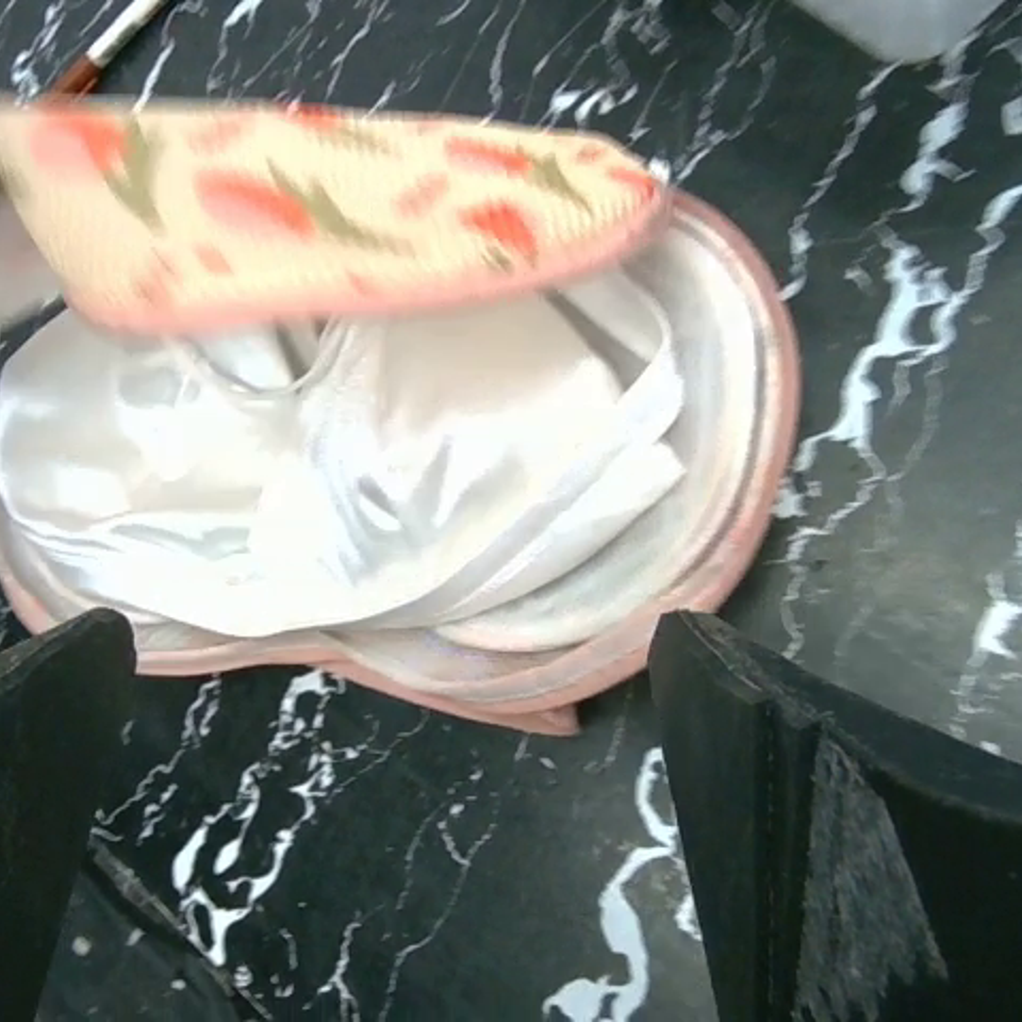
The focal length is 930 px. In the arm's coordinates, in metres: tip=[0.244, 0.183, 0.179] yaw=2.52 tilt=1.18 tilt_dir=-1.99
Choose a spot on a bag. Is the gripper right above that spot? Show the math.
Bag: at (309, 267)
Going straight down, the gripper lands at: (611, 683)
Gap right in the picture ~ -0.027 m
Gap up in the picture ~ 0.079 m
Picture right, in the arm's axes = (cos(yaw), sin(yaw)) = (cos(2.52), sin(2.52)) = (-0.813, 0.582)
Picture up, in the arm's axes = (-sin(yaw), cos(yaw)) = (-0.582, -0.813)
Move = gap right * picture right + gap up * picture up = -0.027 * (-0.813, 0.582) + 0.079 * (-0.582, -0.813) = (-0.024, -0.080) m
Target = tip + move = (0.244, 0.183) + (-0.024, -0.080) = (0.220, 0.103) m
Distance to move = sqrt((-0.024)**2 + (-0.080)**2) = 0.084 m
Lined up (within 0.02 m)? 0.084 >= 0.02, so no
